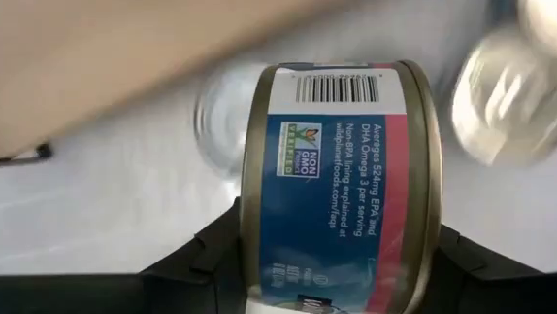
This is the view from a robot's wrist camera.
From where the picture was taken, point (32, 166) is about 25 centimetres away.
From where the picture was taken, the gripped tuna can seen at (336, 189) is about 7 centimetres away.
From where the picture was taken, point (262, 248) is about 7 centimetres away.
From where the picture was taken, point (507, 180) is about 25 centimetres away.
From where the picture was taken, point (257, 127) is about 7 centimetres away.
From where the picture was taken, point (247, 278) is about 8 centimetres away.
